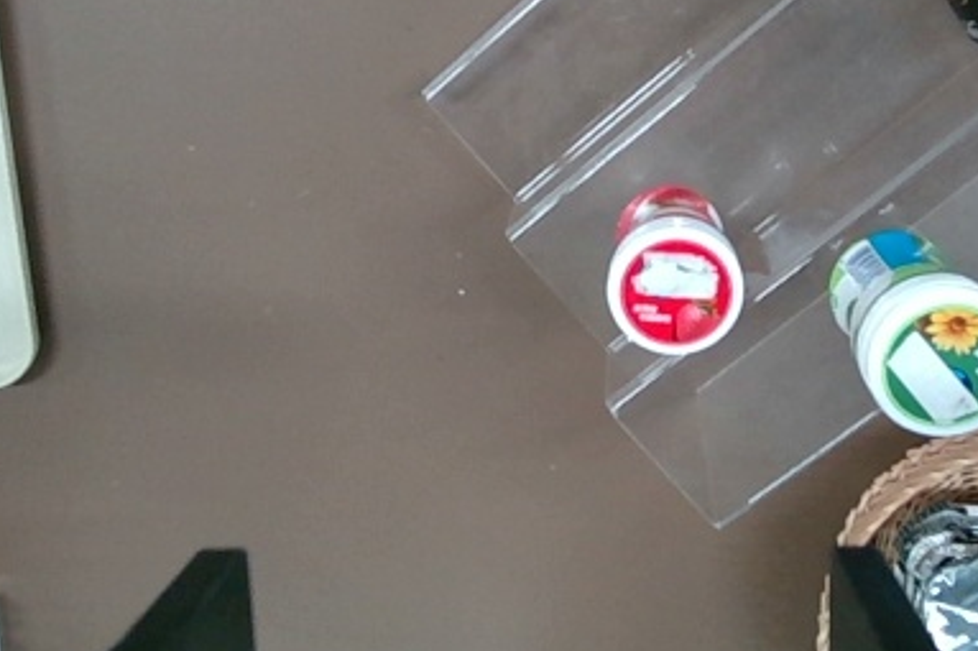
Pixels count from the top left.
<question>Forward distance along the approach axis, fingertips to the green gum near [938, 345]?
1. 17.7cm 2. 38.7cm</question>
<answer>1.</answer>
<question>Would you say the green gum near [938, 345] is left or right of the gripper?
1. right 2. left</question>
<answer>1.</answer>
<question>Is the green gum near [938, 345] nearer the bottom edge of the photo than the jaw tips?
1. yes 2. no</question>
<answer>2.</answer>
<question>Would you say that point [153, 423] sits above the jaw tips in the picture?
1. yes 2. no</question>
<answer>1.</answer>
